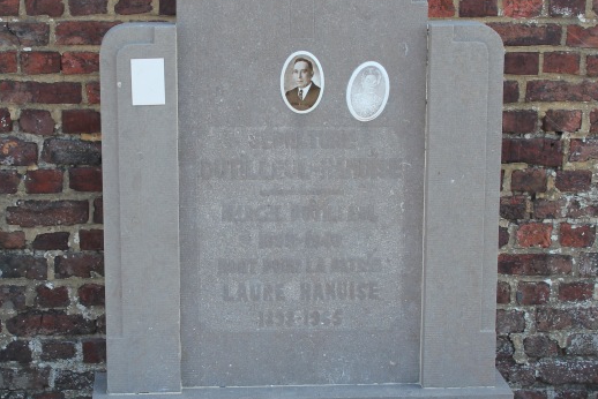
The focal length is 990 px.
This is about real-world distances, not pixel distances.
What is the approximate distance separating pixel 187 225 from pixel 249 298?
0.30 metres

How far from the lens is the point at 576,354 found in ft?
12.5

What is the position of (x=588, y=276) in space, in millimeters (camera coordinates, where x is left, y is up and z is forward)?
(-1077, -286, 3763)

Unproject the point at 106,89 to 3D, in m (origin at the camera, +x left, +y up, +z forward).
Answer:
(0.57, 0.33, 2.90)

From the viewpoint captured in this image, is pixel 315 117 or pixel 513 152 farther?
pixel 513 152

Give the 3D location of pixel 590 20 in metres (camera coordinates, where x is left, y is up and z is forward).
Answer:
(-1.05, 0.65, 3.62)

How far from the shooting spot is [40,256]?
3.51m

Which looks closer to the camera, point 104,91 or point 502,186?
point 104,91

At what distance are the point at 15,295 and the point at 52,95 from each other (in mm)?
738

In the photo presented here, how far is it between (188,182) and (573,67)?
1535 millimetres

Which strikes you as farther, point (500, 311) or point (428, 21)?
point (500, 311)

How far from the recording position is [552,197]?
12.2 feet

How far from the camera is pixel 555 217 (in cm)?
372

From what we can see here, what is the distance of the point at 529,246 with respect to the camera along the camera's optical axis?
12.2ft

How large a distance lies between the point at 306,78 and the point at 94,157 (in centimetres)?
91

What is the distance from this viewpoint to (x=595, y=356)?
381 centimetres

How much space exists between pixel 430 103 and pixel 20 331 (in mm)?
1687

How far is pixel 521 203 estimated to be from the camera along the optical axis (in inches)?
145

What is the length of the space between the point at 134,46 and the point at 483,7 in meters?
1.36

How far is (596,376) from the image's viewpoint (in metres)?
3.81

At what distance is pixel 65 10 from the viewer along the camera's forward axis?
3381 mm
